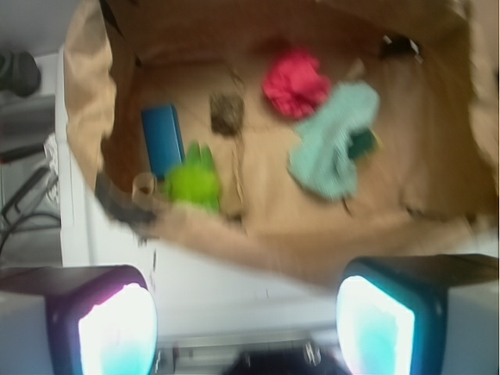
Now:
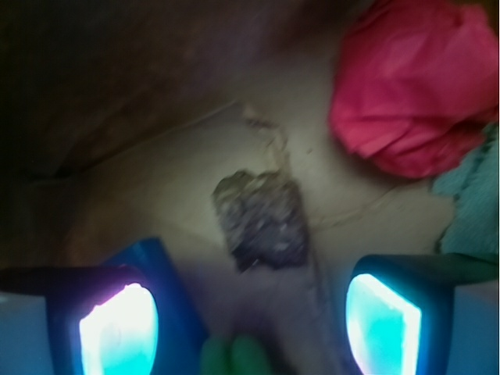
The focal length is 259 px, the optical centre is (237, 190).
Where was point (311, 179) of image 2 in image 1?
[249, 108]
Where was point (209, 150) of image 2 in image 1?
[212, 81]
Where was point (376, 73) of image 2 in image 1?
[280, 72]
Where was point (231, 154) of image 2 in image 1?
[221, 86]
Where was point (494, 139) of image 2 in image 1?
[320, 115]
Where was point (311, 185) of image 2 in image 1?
[248, 110]
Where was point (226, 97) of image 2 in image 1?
[227, 62]
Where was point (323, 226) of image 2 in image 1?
[247, 127]
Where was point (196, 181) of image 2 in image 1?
[202, 92]
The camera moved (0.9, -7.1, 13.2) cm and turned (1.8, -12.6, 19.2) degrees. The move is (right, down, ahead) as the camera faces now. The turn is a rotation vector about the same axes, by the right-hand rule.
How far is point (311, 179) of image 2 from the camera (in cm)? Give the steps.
Same point in image 1: (249, 108)
Lens distortion: small
Corrected for the turn = (249, 108) rotated by (-1.8, 12.6, -19.2) degrees = (279, 106)
Shift in y = 106 - 179 = -73 px
Pixels from centre = 106 - 190 = -84 px
Depth = (focal length * move down - pixels from centre * move ahead) / shift = (259 * (-7.1) - (-84) * 13.2) / (-73) = (-1838.9 - (-1108.8)) / (-73) = -730.1 / (-73) = 10.0 cm
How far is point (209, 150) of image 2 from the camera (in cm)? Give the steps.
Same point in image 1: (212, 81)
Lens distortion: small
Corrected for the turn = (212, 81) rotated by (-1.8, 12.6, -19.2) degrees = (236, 96)
Shift in y = 96 - 150 = -54 px
Pixels from centre = 96 - 190 = -94 px
Depth = (focal length * move down - pixels from centre * move ahead) / shift = (259 * (-7.1) - (-94) * 13.2) / (-54) = (-1838.9 - (-1240.8)) / (-54) = -598.1 / (-54) = 11.1 cm
